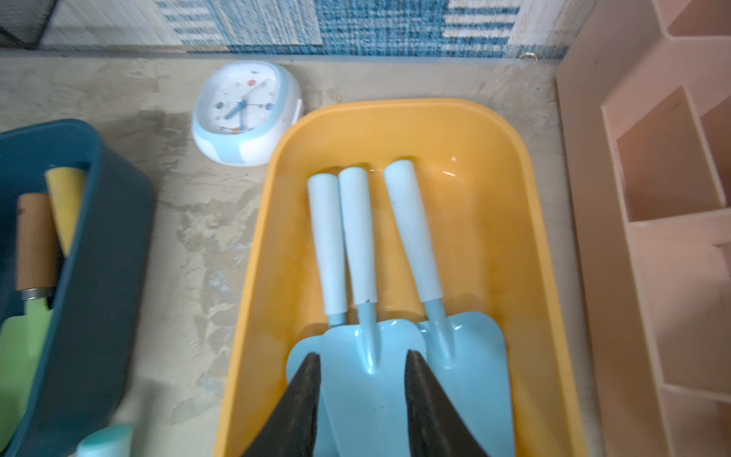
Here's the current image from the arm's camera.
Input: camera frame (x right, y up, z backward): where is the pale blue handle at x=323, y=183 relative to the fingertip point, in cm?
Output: (-3.1, 8.3, -11.1)
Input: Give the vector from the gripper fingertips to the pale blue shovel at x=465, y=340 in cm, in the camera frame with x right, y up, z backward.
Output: (6.8, -1.9, -7.3)
